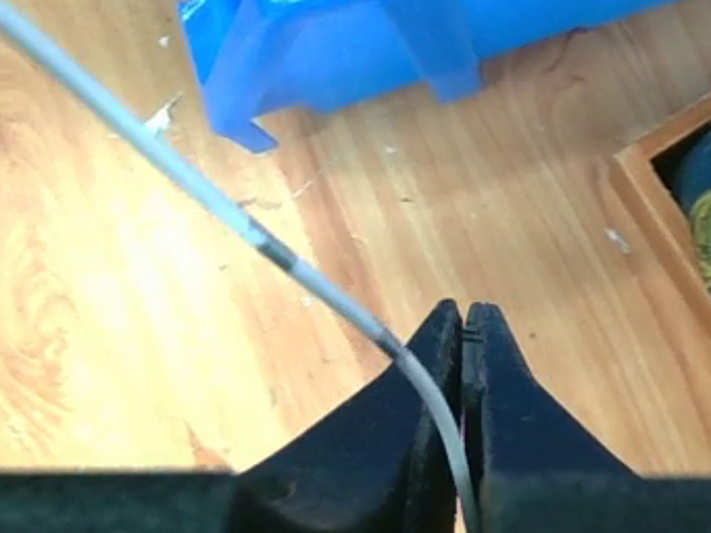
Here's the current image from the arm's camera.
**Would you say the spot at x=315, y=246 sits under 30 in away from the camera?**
yes

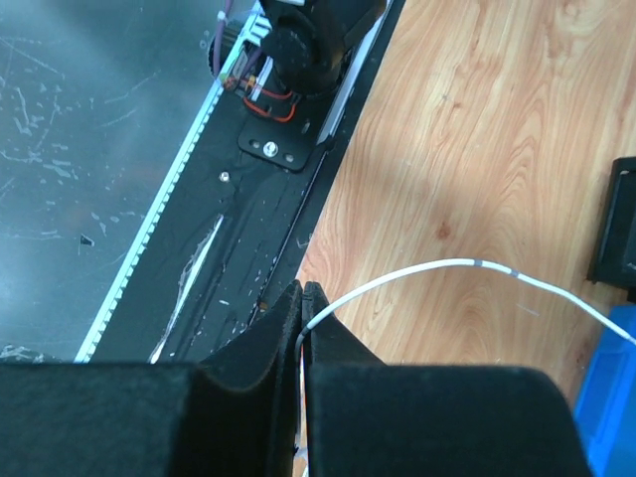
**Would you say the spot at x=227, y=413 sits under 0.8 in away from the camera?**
no

